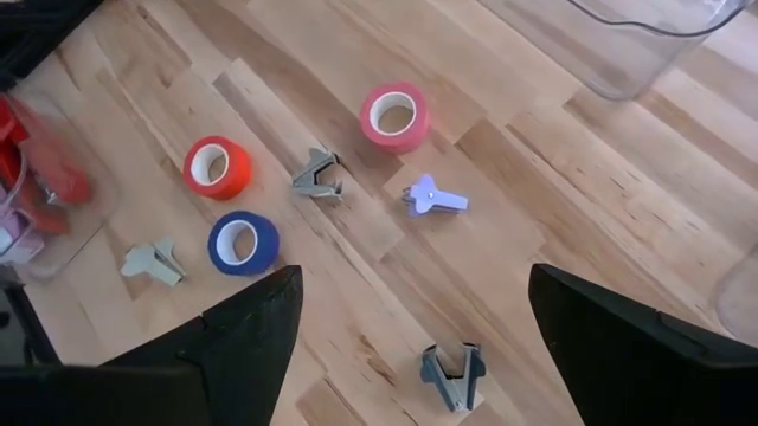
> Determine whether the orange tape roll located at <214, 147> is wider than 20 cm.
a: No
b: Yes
a
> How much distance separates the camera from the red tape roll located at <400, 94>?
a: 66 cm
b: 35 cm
b
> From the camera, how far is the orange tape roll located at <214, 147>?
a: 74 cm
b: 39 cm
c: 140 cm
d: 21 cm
b
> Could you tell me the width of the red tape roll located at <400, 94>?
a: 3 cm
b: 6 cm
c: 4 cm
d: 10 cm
b
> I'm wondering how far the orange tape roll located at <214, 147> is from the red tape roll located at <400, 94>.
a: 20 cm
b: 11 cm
a
